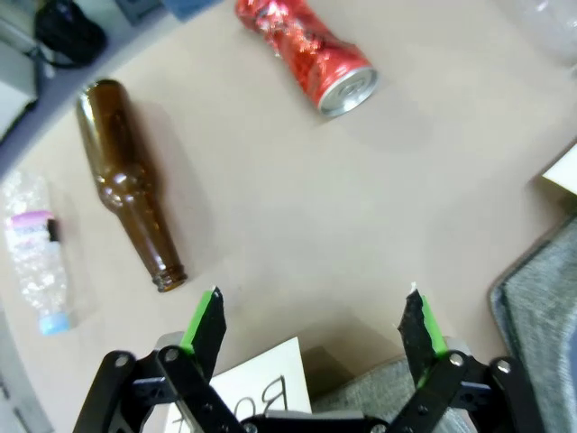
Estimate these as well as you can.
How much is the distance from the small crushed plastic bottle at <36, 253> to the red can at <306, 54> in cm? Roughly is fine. 31
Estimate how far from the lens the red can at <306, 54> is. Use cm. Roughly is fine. 21
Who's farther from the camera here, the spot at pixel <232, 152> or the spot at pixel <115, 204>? spot at pixel <232, 152>
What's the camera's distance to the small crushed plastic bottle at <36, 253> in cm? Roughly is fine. 26
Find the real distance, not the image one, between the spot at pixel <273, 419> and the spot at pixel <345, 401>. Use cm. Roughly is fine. 15
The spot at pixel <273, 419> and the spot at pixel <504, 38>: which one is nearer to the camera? spot at pixel <273, 419>
